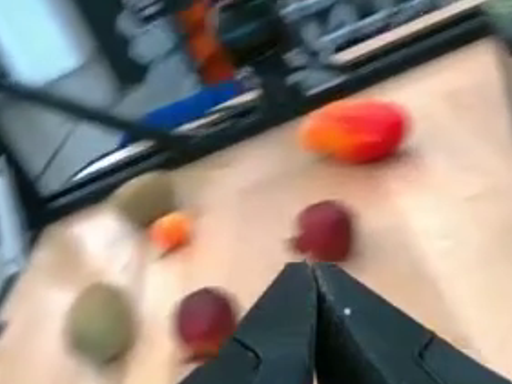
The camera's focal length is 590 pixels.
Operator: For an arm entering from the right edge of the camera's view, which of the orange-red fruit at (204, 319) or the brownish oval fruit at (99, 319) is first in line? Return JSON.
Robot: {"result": "the orange-red fruit"}
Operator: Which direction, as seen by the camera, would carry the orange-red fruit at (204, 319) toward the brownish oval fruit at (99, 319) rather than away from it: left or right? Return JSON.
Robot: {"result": "left"}
